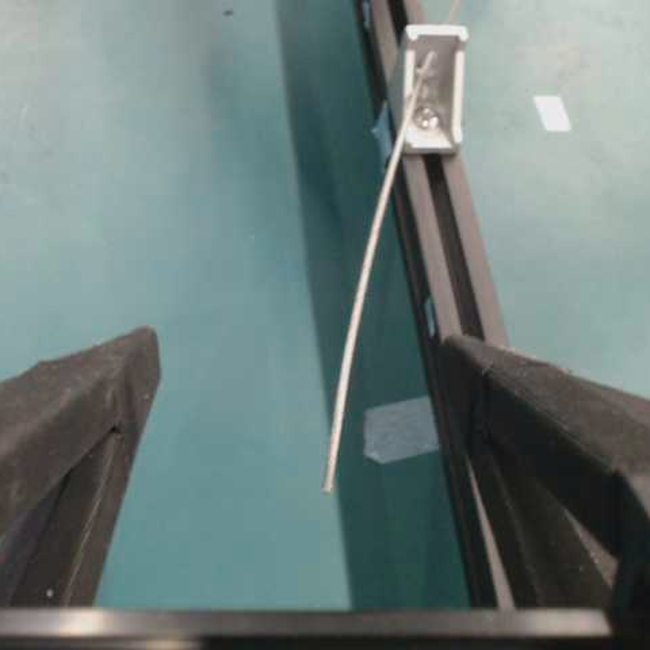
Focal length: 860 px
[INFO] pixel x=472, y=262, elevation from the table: 38 millimetres
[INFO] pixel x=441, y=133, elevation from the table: 40 millimetres
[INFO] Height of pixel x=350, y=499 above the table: 0 millimetres
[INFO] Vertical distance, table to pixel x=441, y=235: 34 millimetres
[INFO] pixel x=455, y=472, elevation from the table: 26 millimetres
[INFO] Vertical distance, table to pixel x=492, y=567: 36 millimetres
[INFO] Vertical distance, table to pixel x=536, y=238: 0 millimetres
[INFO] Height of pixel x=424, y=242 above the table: 37 millimetres
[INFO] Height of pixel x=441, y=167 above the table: 35 millimetres
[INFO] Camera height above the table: 238 millimetres
